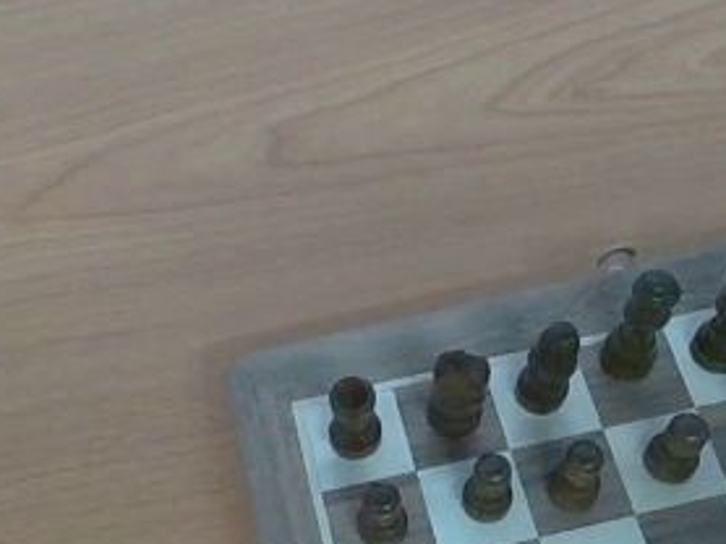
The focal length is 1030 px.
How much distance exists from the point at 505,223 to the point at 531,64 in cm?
8.0

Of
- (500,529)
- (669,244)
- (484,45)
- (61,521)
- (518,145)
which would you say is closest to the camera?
(500,529)

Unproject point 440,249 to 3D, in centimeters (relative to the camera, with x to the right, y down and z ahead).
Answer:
(2.9, -0.8, 39.4)

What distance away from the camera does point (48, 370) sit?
37.1 cm

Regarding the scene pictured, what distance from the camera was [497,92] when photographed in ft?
1.42

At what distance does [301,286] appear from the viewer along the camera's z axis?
1.271 ft

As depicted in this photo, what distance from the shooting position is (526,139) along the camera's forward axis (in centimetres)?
42.0

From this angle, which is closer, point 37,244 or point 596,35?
point 37,244

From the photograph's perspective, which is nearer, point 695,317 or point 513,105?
point 695,317

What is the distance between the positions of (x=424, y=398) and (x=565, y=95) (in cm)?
16.0

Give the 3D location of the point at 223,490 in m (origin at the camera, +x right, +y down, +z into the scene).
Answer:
(-0.048, 0.075, 0.344)

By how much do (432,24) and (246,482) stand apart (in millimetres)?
227

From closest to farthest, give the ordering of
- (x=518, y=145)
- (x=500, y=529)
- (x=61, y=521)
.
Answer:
(x=500, y=529)
(x=61, y=521)
(x=518, y=145)

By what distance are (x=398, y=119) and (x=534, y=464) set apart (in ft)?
0.55

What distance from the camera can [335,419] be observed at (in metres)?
0.32

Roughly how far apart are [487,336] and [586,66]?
148mm

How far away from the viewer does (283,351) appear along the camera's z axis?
1.135ft

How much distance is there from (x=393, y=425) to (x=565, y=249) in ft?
0.35

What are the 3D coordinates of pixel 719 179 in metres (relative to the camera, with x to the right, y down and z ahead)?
(0.136, -0.034, 0.407)

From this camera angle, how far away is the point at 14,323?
0.38 meters

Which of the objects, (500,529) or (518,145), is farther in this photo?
(518,145)

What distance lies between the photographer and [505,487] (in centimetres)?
29.9

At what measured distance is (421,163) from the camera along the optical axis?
416mm
